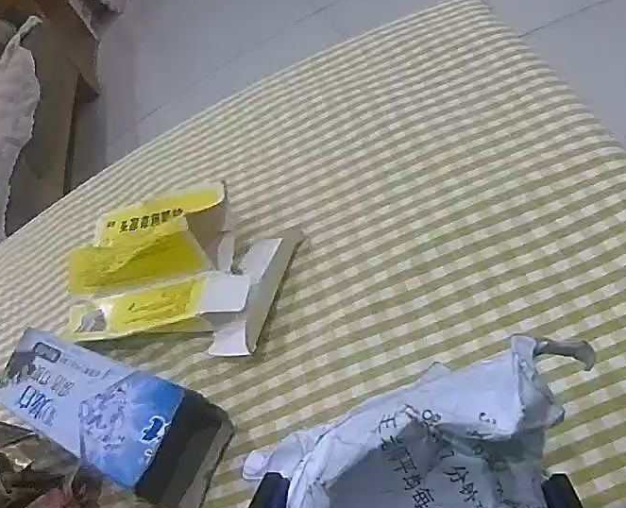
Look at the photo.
(1) Can you tell if pixel (204, 62) is closer to the camera than pixel (556, 24)? Return a boolean.
Solution: False
(2) Can you tell if pixel (4, 324) is closer to the camera than pixel (570, 73)? Return a boolean.
Solution: True
(3) Can you tell if pixel (431, 22) is closer to the camera than pixel (174, 196)? Return a boolean.
Solution: False
(4) does pixel (334, 268) exceed 12 centimetres in distance from the camera
Return a boolean.
Solution: True
(5) need distance pixel (431, 22) to pixel (174, 196)
Report lengths in cm. Write numbers in words.
Solution: Twenty-two centimetres
(6) Report the point-to-point distance between pixel (4, 324) and pixel (204, 62). Report lengths in cm. Write numbers in words.
Solution: One hundred forty-one centimetres
